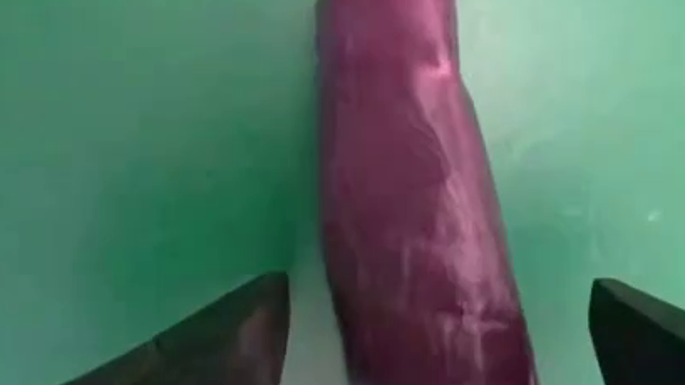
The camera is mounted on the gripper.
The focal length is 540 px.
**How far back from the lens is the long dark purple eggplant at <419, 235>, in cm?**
In this image, the depth of the long dark purple eggplant at <419, 235> is roughly 8.9cm.

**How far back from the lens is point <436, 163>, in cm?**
In this image, the depth of point <436, 163> is roughly 8.9cm.

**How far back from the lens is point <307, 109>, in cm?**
In this image, the depth of point <307, 109> is roughly 11.3cm.

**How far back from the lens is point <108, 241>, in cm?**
In this image, the depth of point <108, 241> is roughly 11.7cm.

